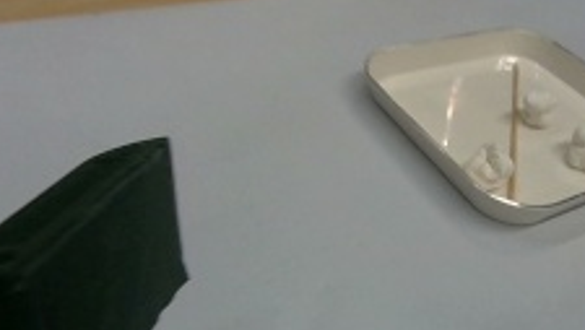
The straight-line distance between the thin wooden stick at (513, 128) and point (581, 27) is 179 mm.
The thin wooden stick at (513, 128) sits 316 mm from the camera.
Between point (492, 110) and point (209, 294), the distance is 201 mm.
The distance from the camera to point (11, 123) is 305 mm.
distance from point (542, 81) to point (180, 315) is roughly 273 mm
